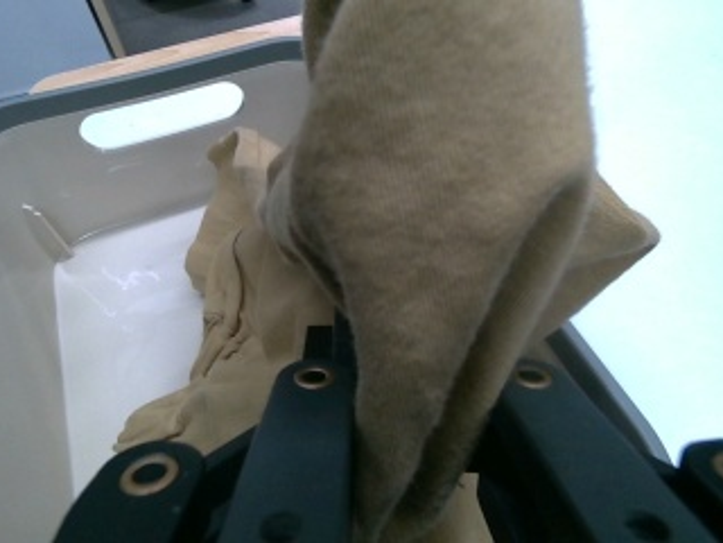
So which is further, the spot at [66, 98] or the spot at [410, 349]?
The spot at [66, 98]
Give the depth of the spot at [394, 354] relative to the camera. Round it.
0.07 m
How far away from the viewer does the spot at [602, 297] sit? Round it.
0.27 m
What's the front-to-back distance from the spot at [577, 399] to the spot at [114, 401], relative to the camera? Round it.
0.15 m
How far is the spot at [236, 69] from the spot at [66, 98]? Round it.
0.08 m
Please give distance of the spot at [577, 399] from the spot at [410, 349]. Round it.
0.03 m
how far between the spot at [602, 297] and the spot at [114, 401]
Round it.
0.26 m
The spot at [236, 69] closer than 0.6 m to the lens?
Yes
